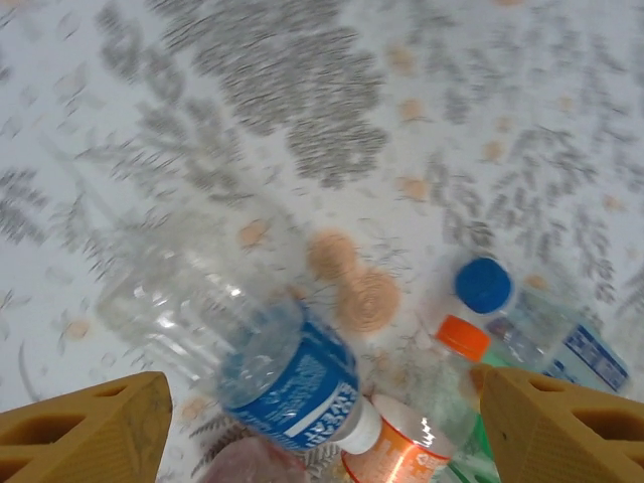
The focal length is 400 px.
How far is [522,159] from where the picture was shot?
27.2 cm

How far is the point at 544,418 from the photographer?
68 mm

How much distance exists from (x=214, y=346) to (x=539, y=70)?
0.27 meters

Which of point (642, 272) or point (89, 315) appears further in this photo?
point (642, 272)

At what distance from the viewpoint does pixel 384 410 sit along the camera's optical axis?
0.24 meters

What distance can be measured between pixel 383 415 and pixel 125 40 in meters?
0.24

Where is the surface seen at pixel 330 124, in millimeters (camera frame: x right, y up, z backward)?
(7, 65, -219)

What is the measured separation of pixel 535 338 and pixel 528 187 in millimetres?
106

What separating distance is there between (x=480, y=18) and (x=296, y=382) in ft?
0.76

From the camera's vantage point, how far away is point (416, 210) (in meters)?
0.25

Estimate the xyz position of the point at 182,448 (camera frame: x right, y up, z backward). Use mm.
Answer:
(-80, -122, -232)

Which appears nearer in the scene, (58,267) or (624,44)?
(58,267)

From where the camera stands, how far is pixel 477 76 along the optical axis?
0.24m

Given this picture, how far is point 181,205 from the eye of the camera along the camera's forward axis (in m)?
0.20

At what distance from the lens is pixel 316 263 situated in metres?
0.24

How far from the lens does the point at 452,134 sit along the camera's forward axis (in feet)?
0.81

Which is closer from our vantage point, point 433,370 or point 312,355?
point 312,355
